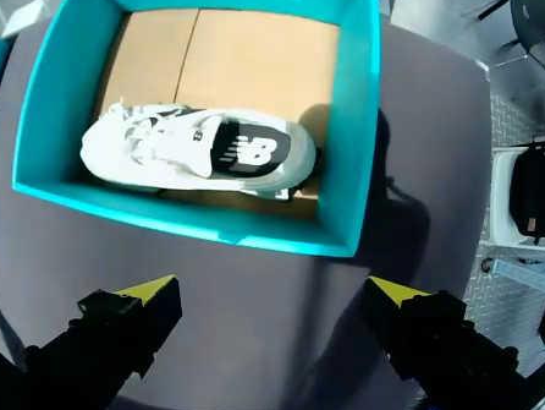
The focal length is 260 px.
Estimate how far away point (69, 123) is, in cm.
26.7
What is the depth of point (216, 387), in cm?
33.6
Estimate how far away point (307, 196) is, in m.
0.326
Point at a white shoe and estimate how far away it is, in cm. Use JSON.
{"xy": [194, 149], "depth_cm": 21.2}
